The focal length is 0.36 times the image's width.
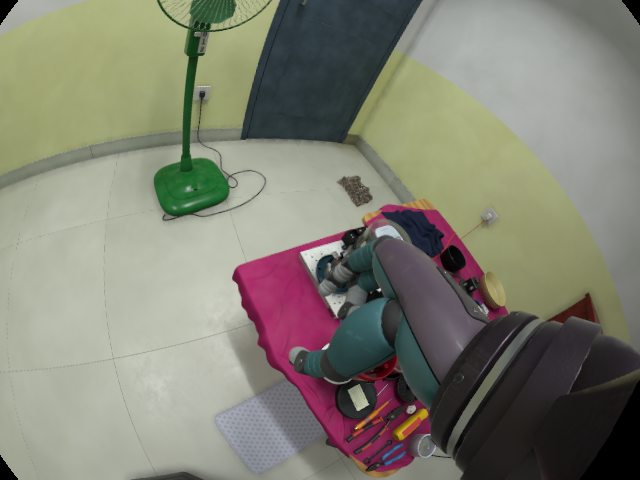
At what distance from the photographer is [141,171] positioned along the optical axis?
3.050 ft

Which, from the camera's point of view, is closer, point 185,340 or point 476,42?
point 185,340

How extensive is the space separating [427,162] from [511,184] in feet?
1.907

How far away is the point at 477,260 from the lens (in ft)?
3.907

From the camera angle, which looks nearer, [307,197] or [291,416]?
[291,416]

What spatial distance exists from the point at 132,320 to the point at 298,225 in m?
0.835

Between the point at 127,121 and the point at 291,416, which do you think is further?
the point at 127,121

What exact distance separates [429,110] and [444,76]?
26.7 cm

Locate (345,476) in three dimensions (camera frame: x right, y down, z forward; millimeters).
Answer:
(90, 837, 512)

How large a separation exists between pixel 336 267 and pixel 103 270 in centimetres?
95.1

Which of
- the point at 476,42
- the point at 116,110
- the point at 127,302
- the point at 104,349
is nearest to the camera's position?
the point at 104,349

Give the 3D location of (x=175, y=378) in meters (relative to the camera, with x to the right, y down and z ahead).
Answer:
(-0.460, 0.441, 0.547)

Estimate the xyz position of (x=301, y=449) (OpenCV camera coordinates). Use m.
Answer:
(-0.061, 0.689, 0.543)

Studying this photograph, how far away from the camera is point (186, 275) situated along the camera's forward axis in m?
0.765

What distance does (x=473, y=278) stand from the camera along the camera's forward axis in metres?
0.691

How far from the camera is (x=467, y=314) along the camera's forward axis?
0.072m

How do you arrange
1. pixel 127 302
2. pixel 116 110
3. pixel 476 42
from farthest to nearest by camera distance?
pixel 476 42 > pixel 116 110 > pixel 127 302

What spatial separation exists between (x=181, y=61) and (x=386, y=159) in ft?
4.935

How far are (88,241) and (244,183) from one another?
0.832 metres

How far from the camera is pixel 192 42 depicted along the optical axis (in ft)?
1.636

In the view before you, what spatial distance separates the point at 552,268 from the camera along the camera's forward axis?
0.784 m

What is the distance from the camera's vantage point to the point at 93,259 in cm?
61.0

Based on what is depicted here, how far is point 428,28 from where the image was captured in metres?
0.998
